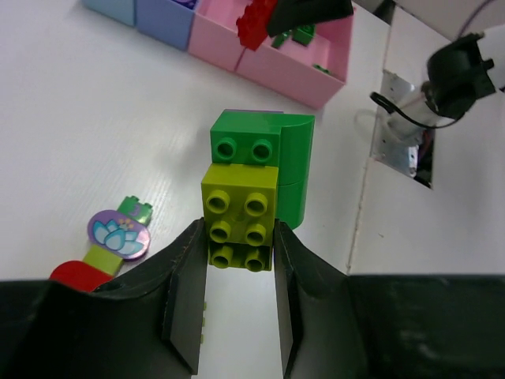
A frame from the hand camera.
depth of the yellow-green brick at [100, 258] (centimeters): 29.9
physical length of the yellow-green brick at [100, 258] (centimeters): 3.4
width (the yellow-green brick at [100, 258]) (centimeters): 1.9
